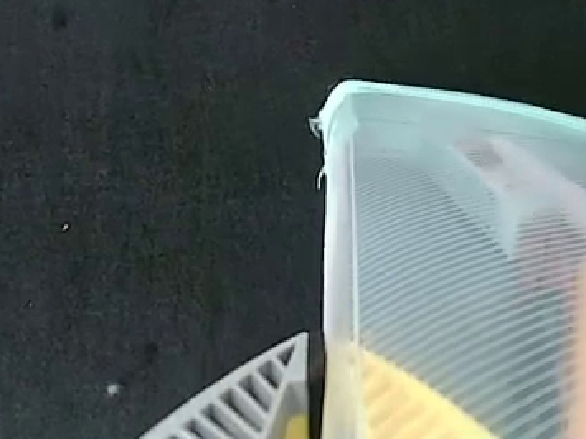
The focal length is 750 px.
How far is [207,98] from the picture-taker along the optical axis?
0.231 meters

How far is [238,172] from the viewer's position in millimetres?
234

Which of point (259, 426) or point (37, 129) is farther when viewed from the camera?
point (37, 129)

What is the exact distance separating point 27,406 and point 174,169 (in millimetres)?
92

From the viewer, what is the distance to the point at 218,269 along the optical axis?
0.239 meters

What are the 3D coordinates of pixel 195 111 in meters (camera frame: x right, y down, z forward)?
(-0.029, -0.033, 0.232)

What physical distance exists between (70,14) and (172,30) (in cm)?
3.0

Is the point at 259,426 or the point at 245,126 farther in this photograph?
the point at 245,126

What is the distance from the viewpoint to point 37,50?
0.766ft

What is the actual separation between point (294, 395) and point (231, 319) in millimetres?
126

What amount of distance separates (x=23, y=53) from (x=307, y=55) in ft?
0.278

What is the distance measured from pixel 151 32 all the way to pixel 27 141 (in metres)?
0.051

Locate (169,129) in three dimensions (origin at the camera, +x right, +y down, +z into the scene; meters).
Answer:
(-0.037, -0.027, 0.234)

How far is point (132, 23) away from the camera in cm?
23.0

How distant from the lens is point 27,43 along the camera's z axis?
23.3 cm

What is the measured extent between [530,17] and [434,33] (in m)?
0.029

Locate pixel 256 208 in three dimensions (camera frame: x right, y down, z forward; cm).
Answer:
(-1.1, -0.3, 23.5)

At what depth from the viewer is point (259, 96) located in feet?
0.755

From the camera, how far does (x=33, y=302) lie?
0.245m

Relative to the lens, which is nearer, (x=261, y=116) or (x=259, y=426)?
(x=259, y=426)

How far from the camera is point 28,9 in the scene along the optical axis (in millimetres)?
232
